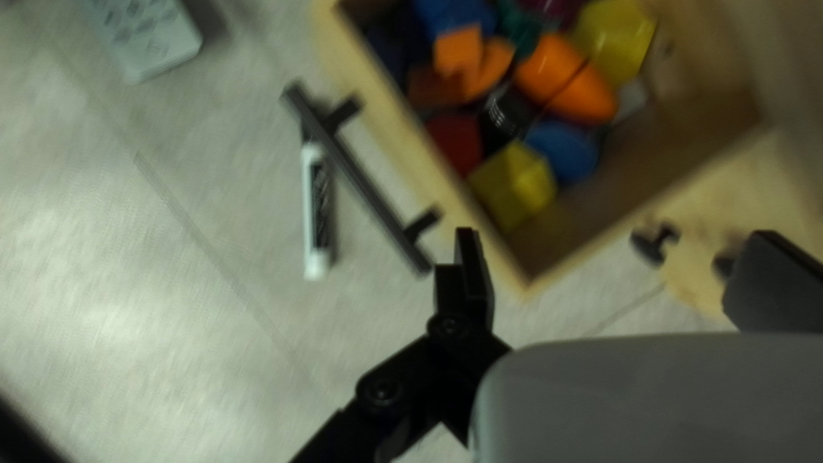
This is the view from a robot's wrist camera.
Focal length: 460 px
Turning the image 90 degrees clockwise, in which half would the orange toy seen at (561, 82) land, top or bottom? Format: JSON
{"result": "bottom"}
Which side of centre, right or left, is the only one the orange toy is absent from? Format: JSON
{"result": "left"}
